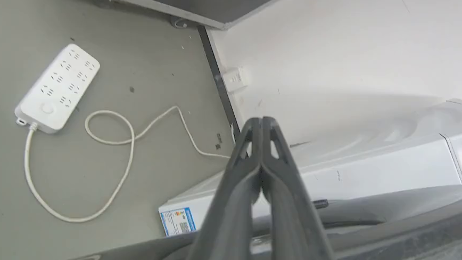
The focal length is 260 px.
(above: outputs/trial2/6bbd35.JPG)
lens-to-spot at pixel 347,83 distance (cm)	98.1
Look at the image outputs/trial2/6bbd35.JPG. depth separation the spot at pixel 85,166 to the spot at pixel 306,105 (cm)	40.2
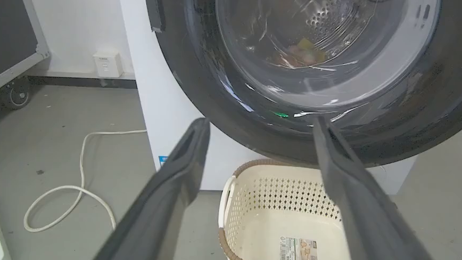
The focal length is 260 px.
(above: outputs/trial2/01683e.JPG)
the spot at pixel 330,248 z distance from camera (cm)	57.9
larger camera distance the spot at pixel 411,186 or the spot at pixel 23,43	spot at pixel 23,43
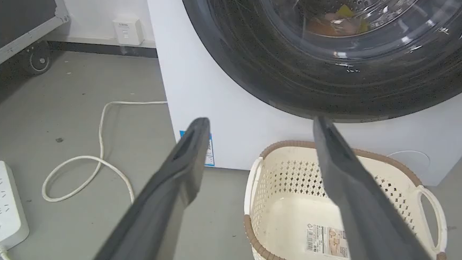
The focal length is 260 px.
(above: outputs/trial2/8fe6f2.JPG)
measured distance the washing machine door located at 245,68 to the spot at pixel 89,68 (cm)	89.0
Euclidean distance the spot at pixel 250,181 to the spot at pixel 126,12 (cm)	89.1
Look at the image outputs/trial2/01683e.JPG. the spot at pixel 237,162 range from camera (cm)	61.5
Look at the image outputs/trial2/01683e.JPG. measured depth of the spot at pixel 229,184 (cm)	51.8
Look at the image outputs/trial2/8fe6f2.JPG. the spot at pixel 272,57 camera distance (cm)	38.7
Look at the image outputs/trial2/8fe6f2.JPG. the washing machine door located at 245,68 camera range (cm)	39.8
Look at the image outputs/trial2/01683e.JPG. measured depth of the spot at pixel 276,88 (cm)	48.8
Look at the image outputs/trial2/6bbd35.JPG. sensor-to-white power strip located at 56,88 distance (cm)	65.7
